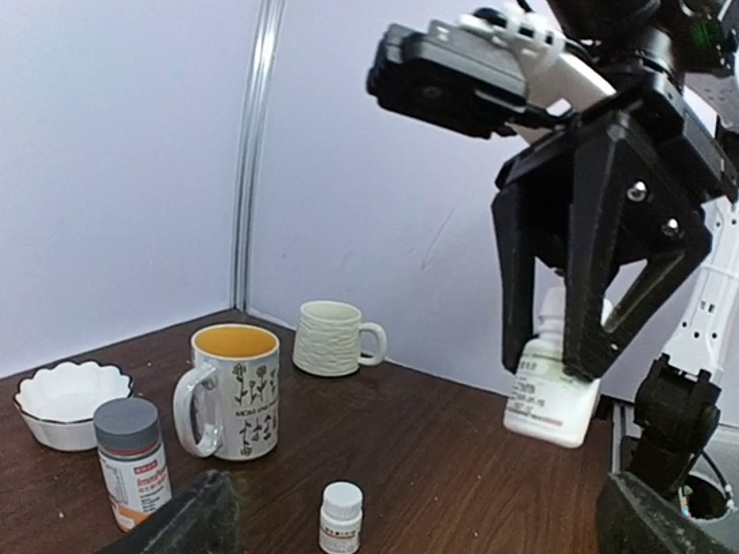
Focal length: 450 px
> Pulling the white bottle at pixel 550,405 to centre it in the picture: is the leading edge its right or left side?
left
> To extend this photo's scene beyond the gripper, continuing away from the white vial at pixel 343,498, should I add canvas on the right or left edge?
right
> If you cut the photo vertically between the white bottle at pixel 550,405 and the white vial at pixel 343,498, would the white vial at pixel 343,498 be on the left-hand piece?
yes
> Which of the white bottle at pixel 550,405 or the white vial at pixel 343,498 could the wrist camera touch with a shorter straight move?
the white bottle
